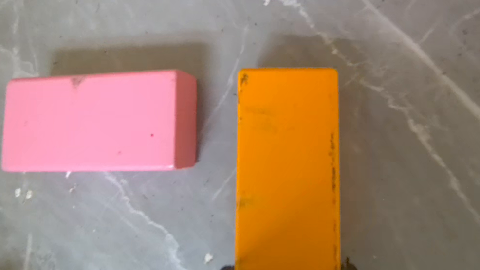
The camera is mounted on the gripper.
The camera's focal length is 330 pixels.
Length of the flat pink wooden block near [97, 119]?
6.4 cm

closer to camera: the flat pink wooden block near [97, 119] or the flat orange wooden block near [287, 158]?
the flat orange wooden block

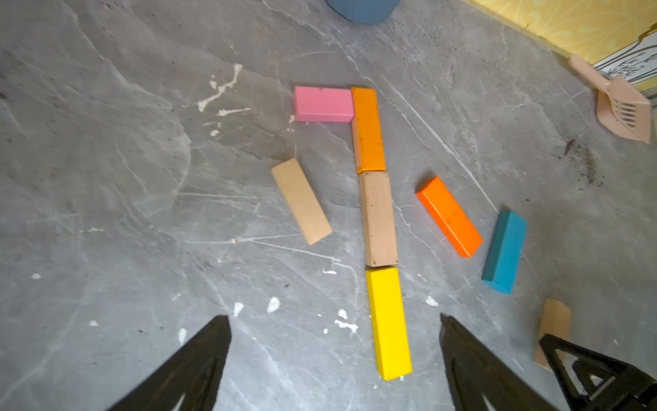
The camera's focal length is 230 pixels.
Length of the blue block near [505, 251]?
9.2 cm

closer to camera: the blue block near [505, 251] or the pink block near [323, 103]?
the pink block

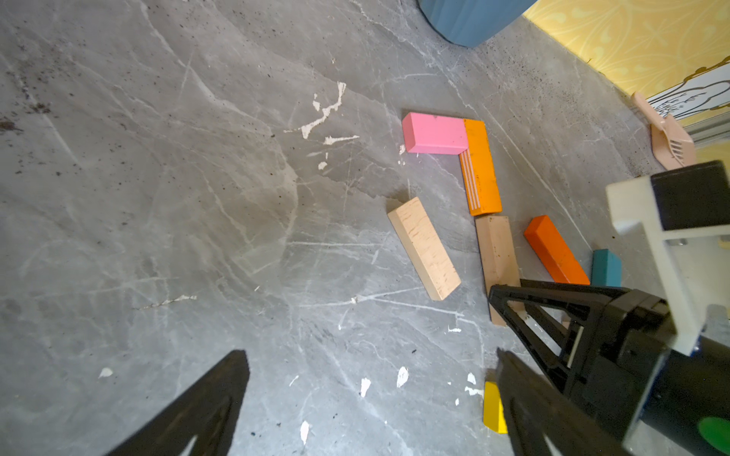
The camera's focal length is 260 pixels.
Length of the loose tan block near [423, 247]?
7.5 cm

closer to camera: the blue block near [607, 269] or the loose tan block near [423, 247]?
the loose tan block

